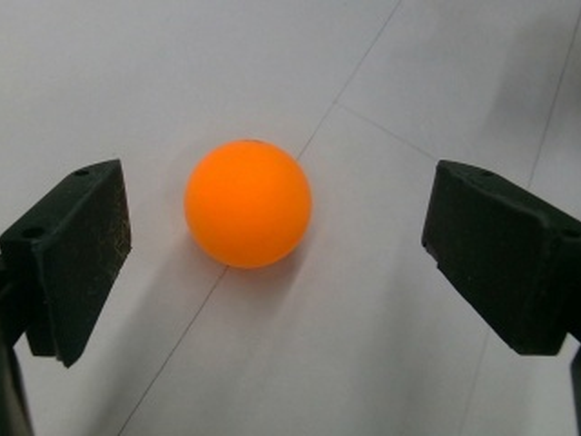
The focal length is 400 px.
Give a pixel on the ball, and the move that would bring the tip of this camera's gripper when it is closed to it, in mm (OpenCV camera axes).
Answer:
(247, 204), offset (-6, 1, -1)

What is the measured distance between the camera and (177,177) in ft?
0.47

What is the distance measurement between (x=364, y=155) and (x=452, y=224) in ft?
0.25

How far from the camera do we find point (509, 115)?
20.1cm

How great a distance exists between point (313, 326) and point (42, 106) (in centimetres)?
13.0

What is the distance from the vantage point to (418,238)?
6.25 inches

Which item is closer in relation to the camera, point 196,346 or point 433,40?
point 196,346

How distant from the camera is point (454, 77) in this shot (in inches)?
8.04

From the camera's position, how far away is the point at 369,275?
0.15 m

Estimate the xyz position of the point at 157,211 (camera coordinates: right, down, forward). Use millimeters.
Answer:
(-48, -2, 137)

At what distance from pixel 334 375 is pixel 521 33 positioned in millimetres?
218

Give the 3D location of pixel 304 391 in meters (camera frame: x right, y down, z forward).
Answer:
(0.004, 0.055, 0.124)

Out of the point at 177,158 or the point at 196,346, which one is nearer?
the point at 196,346

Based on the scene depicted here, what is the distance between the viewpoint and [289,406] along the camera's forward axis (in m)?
0.12

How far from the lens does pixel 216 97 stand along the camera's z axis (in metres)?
0.16

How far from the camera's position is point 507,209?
0.08m

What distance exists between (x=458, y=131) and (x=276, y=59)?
9.0cm

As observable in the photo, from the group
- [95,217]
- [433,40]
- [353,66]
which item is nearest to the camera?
[95,217]
